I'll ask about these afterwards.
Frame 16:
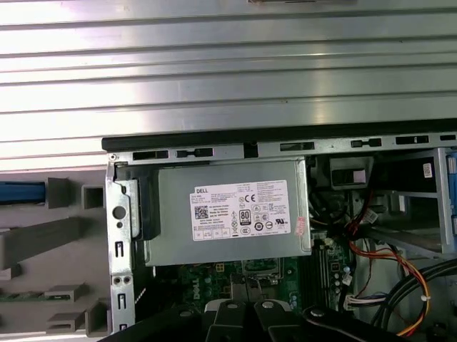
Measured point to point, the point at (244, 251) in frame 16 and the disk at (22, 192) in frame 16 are 24.6 cm apart.
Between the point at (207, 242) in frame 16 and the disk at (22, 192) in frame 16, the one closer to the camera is the point at (207, 242) in frame 16.
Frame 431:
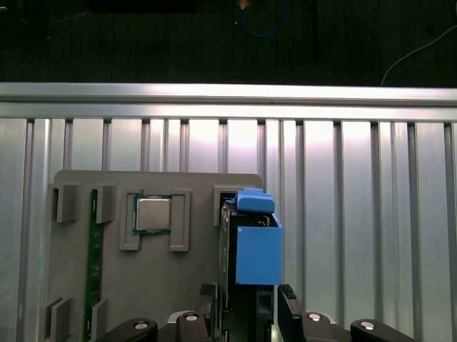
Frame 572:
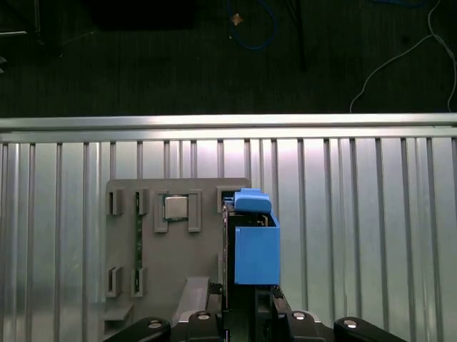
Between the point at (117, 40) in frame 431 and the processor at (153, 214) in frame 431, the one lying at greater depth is the point at (117, 40) in frame 431.
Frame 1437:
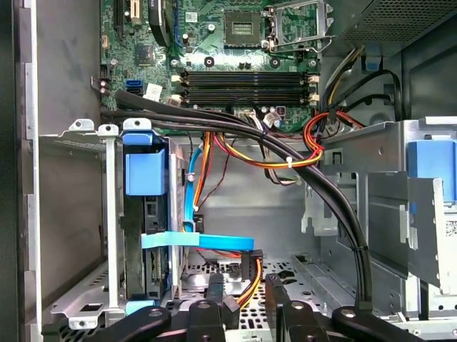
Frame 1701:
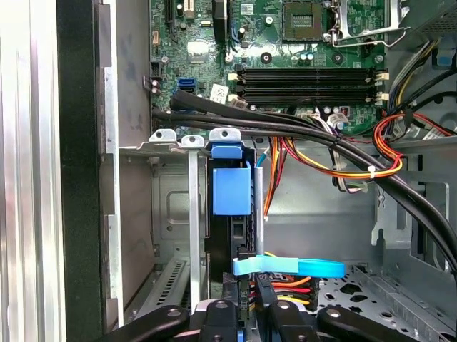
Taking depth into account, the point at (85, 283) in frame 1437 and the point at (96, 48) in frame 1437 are 24.2 cm apart.
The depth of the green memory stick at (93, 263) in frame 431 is 25.3 cm.
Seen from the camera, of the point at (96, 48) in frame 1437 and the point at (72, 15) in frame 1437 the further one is the point at (96, 48) in frame 1437.
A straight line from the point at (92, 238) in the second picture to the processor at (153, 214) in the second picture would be 5.6 cm long.
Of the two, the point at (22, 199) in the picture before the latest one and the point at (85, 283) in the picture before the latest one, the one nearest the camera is the point at (22, 199) in the picture before the latest one.
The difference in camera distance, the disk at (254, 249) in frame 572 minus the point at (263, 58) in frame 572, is -111.8 cm.
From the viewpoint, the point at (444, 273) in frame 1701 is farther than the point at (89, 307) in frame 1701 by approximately 7.7 cm.
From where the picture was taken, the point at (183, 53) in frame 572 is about 122.9 cm away.
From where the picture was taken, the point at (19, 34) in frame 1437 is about 16.0 cm away.
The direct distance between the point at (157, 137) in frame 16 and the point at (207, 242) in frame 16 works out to 9.0 cm.
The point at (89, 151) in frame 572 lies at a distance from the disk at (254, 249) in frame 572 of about 36.7 cm.
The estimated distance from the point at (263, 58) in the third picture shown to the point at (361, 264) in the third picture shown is 105.1 cm.
